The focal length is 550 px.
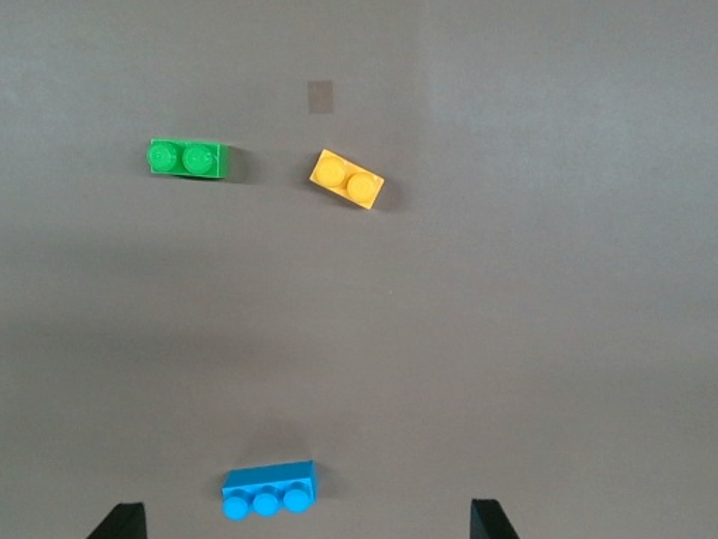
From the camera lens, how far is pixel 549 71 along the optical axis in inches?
20.85

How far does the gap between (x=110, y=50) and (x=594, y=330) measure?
0.55 meters

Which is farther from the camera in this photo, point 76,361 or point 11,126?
point 76,361

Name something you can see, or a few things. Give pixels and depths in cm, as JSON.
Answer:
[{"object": "green two-stud brick", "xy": [189, 161], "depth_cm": 48.9}, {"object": "blue three-stud brick", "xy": [270, 491], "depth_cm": 55.2}]

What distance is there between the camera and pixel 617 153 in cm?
54.2

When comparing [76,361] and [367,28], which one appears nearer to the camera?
[367,28]

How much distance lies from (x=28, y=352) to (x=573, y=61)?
622 millimetres

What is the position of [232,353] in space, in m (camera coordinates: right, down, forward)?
(-0.134, 0.089, 0.570)

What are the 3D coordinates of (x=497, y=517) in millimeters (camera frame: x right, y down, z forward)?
(34, 61, 132)

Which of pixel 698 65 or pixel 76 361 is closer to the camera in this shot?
pixel 698 65

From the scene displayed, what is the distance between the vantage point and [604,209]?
0.55m

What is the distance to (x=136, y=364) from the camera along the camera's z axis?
1.872 feet

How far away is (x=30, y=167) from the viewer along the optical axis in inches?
21.09

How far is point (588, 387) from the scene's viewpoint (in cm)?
58.1

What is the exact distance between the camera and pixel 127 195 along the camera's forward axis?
0.54m

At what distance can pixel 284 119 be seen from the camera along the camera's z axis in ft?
1.75

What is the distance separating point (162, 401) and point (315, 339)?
0.592 feet

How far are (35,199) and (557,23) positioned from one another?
531 mm
